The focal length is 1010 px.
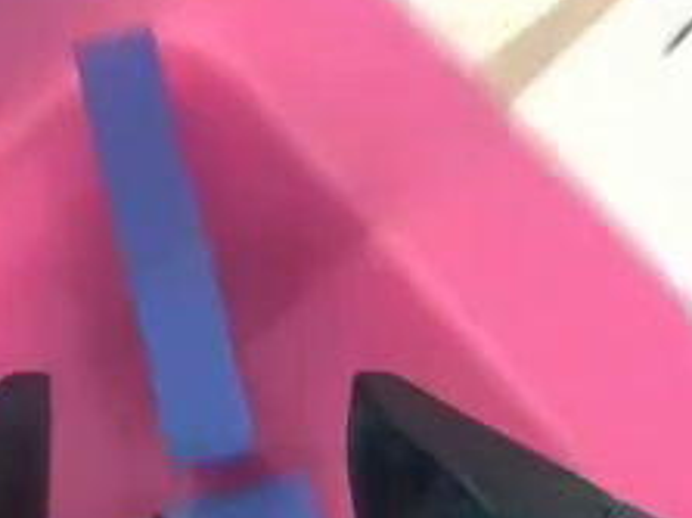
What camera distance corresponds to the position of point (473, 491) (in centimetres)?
8.2

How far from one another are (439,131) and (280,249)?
0.04 metres

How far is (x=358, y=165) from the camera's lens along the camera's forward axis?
19.7cm

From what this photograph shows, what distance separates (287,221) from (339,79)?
3.0 centimetres

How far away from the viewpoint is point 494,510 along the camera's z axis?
79mm

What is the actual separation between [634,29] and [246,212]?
80mm

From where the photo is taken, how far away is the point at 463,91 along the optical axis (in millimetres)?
201

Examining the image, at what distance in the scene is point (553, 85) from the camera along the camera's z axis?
20.2 cm

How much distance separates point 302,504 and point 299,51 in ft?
0.29

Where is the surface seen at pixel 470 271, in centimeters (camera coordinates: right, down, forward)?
(2.2, 0.2, 19.4)

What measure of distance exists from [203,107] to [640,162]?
8.1cm

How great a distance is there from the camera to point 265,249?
193mm

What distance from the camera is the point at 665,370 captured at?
192 millimetres

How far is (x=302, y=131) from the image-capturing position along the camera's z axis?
19.8 cm

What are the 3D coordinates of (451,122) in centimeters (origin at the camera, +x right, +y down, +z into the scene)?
(1.9, -2.6, 19.9)

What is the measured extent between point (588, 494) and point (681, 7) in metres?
0.15

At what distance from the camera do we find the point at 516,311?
7.59 inches

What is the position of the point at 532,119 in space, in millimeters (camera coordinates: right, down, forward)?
(33, -26, 200)
